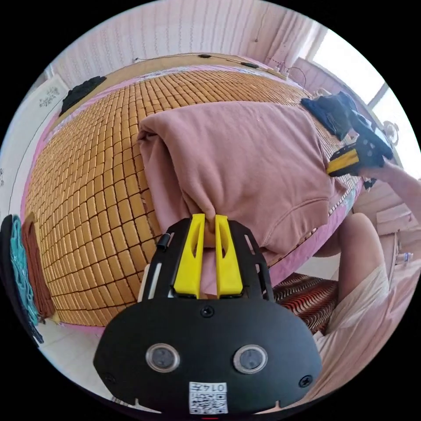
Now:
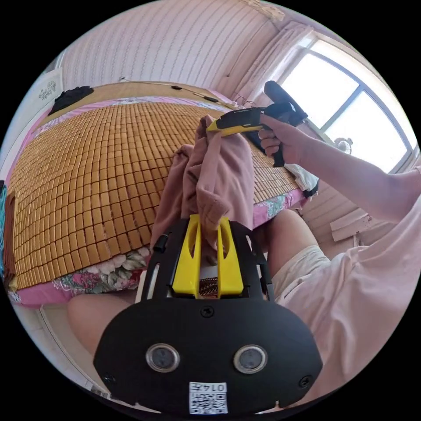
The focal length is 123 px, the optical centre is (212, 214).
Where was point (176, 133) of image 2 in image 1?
hidden
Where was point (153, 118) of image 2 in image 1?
[198, 87]
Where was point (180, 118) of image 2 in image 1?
[232, 85]
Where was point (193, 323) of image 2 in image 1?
on the gripper
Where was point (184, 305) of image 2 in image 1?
on the gripper
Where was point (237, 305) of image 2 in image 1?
on the gripper
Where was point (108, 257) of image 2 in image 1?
hidden
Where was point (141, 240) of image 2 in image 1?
hidden
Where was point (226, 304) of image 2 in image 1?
on the gripper
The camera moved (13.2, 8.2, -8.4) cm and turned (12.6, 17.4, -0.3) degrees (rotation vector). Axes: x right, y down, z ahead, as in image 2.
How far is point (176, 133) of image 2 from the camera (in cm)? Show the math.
In image 1: hidden, so can't triangulate
Depth ≈ 42.5 cm
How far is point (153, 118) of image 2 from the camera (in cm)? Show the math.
In image 1: (198, 87)
Lens distortion: too large to triangulate
Depth ≈ 42.4 cm
